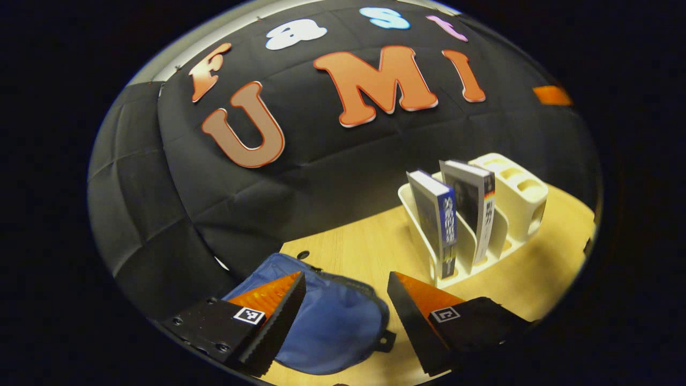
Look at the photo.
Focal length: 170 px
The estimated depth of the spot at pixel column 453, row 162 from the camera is 322 mm.
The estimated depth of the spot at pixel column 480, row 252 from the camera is 262 mm.
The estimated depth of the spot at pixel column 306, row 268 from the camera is 405 mm.
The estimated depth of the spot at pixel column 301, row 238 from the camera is 759 mm.
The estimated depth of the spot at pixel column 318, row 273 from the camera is 386 mm.
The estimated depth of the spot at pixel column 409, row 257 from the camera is 435 mm.
